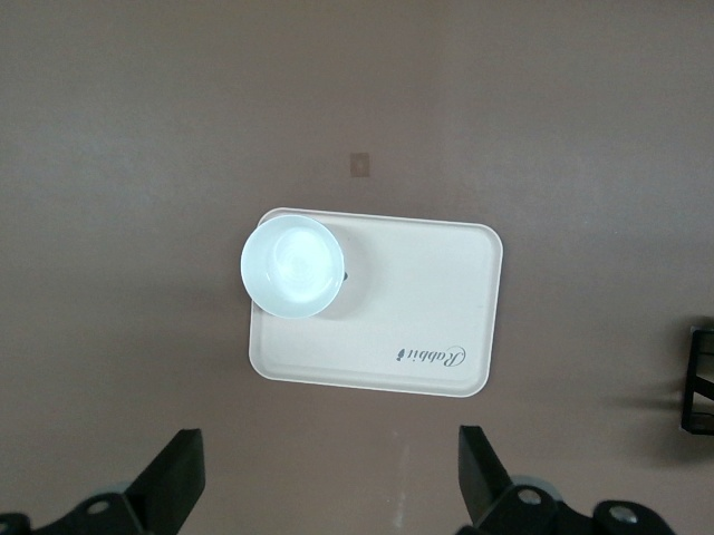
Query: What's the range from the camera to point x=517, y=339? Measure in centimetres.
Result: 54.8
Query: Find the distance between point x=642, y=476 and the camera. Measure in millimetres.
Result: 557
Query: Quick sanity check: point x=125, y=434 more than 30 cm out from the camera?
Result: Yes.
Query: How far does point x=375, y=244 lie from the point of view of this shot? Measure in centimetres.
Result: 54.2
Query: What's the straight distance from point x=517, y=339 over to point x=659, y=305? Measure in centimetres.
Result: 18.2
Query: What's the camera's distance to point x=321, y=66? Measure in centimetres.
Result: 52.5
